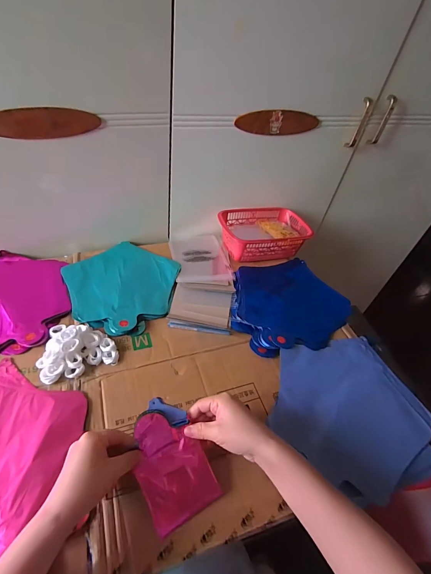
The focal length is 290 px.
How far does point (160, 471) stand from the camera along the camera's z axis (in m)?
0.380

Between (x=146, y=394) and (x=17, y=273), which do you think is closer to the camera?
(x=146, y=394)

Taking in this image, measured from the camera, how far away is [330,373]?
53.6 cm

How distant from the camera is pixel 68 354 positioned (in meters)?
0.458

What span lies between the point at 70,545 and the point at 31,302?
1.263 feet

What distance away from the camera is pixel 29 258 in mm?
640

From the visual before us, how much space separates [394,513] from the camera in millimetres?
669

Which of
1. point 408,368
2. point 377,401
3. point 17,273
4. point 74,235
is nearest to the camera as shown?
point 377,401

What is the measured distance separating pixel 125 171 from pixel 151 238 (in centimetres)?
17.0

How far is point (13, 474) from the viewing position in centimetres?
35.6

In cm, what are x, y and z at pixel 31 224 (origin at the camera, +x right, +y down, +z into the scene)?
(-40.3, -13.8, 60.6)

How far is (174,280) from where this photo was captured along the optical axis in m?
0.633

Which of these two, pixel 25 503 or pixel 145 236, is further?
pixel 145 236

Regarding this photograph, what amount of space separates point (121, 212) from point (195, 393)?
463mm

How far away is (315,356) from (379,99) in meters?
0.597

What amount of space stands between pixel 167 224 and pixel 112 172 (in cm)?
17.8

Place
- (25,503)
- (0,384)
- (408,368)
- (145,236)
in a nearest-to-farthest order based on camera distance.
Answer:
(25,503) → (0,384) → (145,236) → (408,368)

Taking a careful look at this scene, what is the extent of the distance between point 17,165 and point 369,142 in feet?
2.644

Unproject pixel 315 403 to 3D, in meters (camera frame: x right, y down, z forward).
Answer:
(0.160, 0.188, 0.497)

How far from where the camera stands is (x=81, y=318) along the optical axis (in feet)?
1.723

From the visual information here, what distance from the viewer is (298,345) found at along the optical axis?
21.89 inches

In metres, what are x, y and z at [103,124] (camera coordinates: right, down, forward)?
(-0.210, -0.304, 0.523)
